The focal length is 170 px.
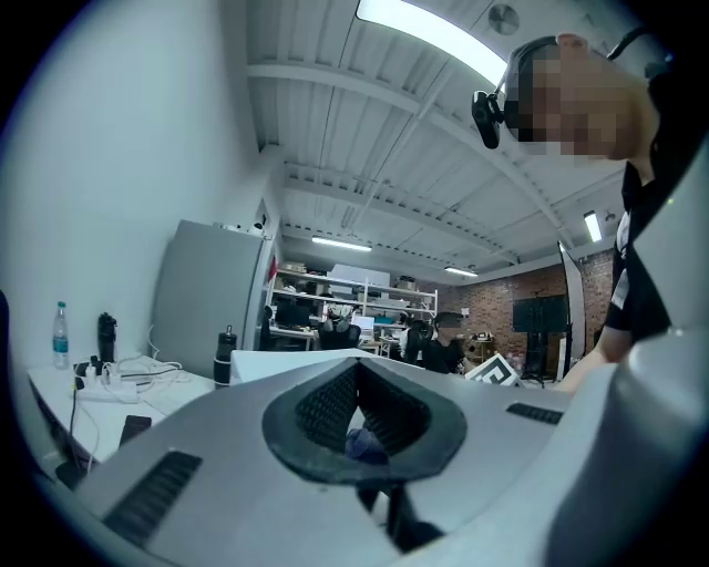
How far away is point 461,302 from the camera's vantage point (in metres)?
4.822

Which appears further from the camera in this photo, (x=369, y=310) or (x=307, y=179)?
(x=369, y=310)

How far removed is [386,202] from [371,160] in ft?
2.541

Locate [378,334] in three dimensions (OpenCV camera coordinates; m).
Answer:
(0.490, 1.244, 3.451)

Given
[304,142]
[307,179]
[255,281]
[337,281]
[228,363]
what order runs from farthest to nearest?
[337,281] > [307,179] > [304,142] > [255,281] > [228,363]

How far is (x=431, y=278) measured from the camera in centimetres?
460.3

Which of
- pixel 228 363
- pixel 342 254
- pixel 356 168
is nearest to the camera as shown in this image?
pixel 228 363

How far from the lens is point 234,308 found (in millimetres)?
711

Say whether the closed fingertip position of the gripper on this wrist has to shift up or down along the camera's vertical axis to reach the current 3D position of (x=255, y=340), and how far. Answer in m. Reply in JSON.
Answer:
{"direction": "down", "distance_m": 0.286}

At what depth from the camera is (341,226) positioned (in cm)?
341.9

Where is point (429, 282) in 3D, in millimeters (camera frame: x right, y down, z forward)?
(2279, 185, 4917)

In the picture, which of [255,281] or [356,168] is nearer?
[255,281]

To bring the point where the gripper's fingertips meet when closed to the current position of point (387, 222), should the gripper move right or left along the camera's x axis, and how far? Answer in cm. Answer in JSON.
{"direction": "right", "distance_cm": 59.0}

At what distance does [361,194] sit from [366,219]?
0.730 meters

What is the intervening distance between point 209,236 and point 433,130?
204.0 centimetres

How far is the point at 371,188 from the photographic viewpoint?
7.369ft

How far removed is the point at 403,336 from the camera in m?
2.829

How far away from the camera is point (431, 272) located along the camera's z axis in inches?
181.93

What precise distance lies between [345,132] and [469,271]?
13.223 feet

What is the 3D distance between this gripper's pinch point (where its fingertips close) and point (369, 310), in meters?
4.299

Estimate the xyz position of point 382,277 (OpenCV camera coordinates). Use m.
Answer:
(0.731, 0.011, 4.430)

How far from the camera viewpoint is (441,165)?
1644mm

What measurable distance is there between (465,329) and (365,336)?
376.4 cm

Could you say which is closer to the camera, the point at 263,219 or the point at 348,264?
the point at 263,219

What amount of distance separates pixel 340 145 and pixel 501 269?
478.1cm

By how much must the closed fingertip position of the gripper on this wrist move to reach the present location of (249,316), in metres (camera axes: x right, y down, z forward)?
(-0.530, 0.141, 0.628)

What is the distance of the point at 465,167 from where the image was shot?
1573 mm
